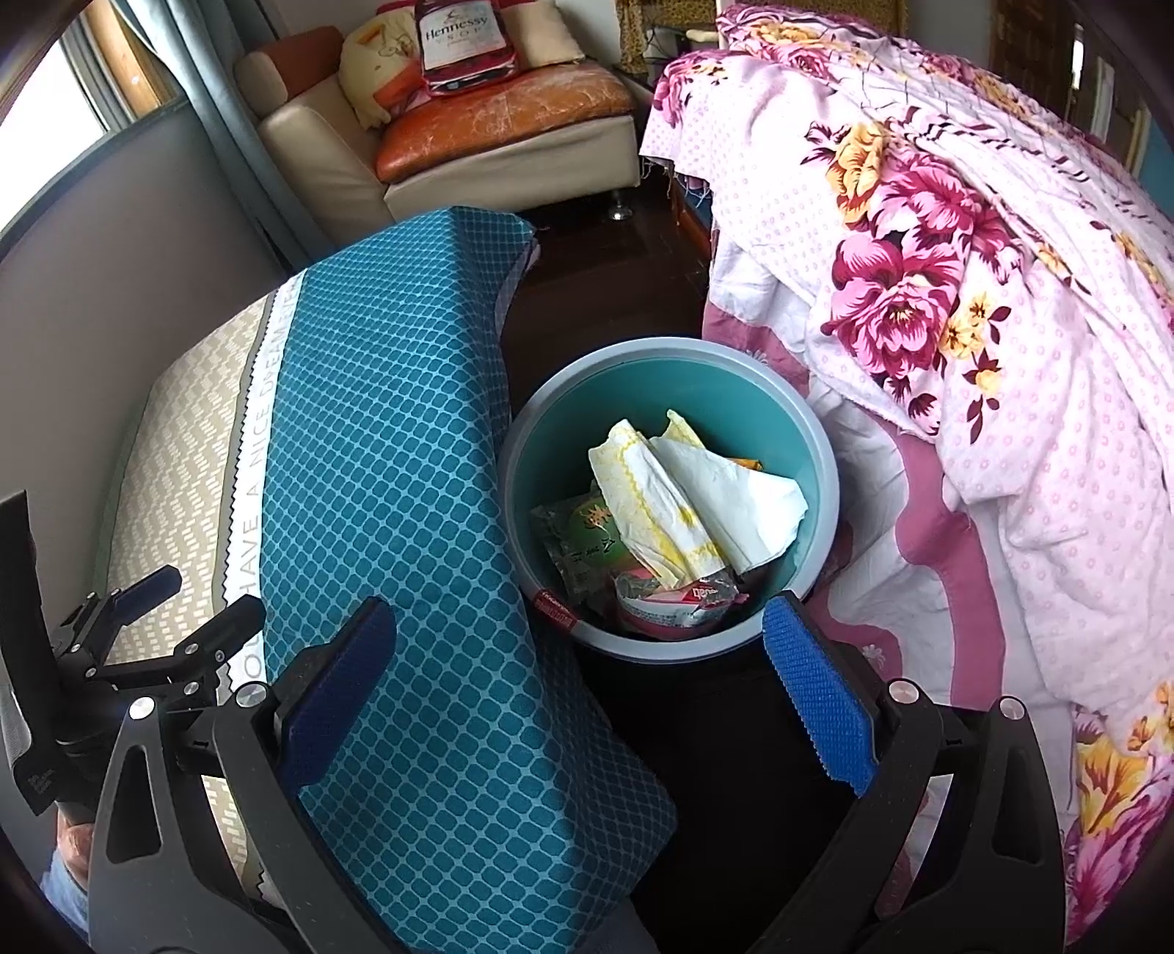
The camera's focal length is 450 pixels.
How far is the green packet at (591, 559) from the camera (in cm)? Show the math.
True size ≈ 8.7 cm
Edges: (560, 500), (615, 603)
Size in the image = √((615 - 560)² + (603 - 500)²) = 117 px
Depth = focal length · true size / size in the image = 450 · 8.7 / 117 = 33.5 cm
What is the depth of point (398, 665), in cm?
21.2
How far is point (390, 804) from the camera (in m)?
0.177
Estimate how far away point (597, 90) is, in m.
0.789
